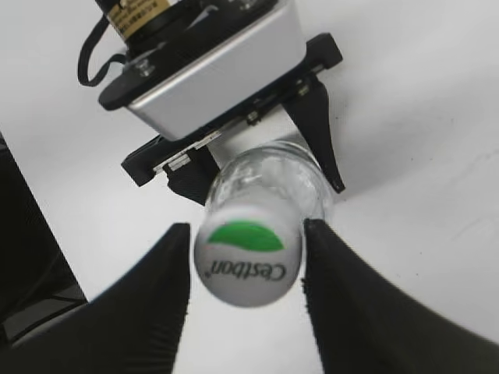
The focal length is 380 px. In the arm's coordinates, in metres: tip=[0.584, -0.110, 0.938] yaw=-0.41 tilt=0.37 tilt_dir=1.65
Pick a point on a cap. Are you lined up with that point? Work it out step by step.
Cap: at (248, 261)
Spot straight below the gripper: (247, 252)
Offset right in the picture ~ 0.002 m
Offset up in the picture ~ 0.002 m
Picture right, in the arm's axes = (cos(yaw), sin(yaw)) = (cos(-0.41), sin(-0.41)) = (0.917, -0.399)
Picture up, in the arm's axes = (-sin(yaw), cos(yaw)) = (0.399, 0.917)
Move = offset right * picture right + offset up * picture up = 0.002 * (0.917, -0.399) + 0.002 * (0.399, 0.917) = (0.003, 0.001) m
Target = tip + move = (0.584, -0.110) + (0.003, 0.001) = (0.587, -0.109) m
Distance to move = sqrt(0.003**2 + 0.001**2) = 0.003 m
Lined up (within 0.02 m)? 0.003 < 0.02, so yes
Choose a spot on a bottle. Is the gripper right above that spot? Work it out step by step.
Bottle: at (269, 179)
Spot straight below the gripper: (247, 252)
Offset right in the picture ~ 0.002 m
Offset up in the picture ~ 0.020 m
Picture right, in the arm's axes = (cos(yaw), sin(yaw)) = (cos(-0.41), sin(-0.41)) = (0.917, -0.399)
Picture up, in the arm's axes = (-sin(yaw), cos(yaw)) = (0.399, 0.917)
Move = offset right * picture right + offset up * picture up = 0.002 * (0.917, -0.399) + 0.020 * (0.399, 0.917) = (0.010, 0.018) m
Target = tip + move = (0.584, -0.110) + (0.010, 0.018) = (0.594, -0.092) m
Distance to move = sqrt(0.010**2 + 0.018**2) = 0.021 m
Lined up (within 0.02 m)? 0.021 >= 0.02, so no
